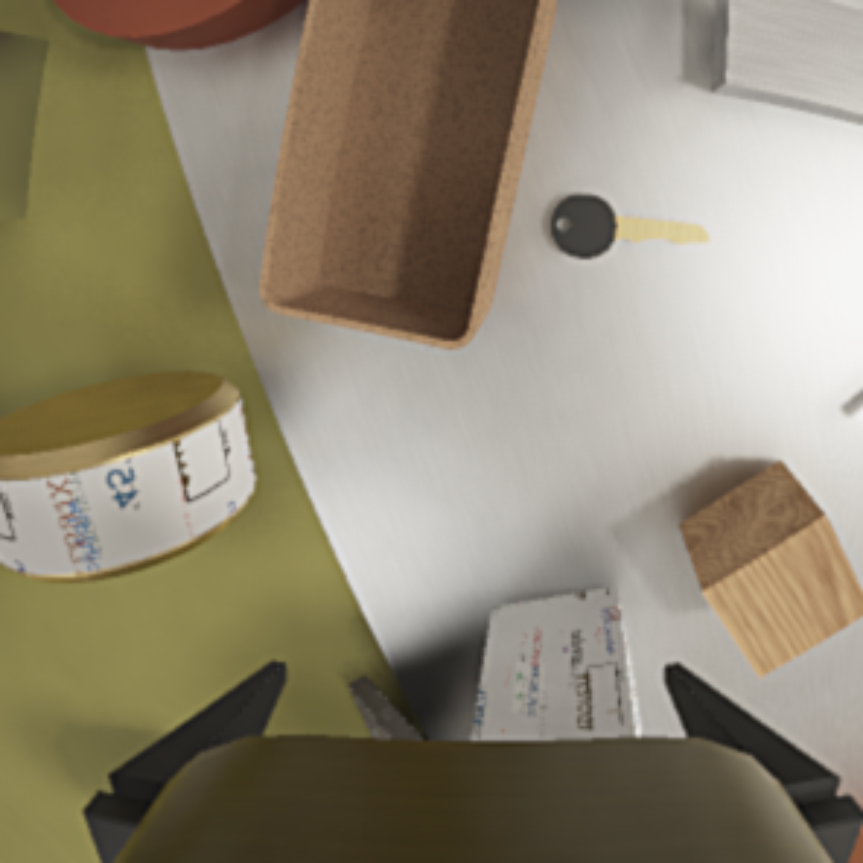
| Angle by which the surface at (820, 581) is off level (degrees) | 0 |
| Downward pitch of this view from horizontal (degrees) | 68 |
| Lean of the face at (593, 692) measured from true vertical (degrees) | 0 |
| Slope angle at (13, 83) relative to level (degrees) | 90 |
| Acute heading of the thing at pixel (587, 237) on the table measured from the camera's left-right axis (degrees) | 10 |
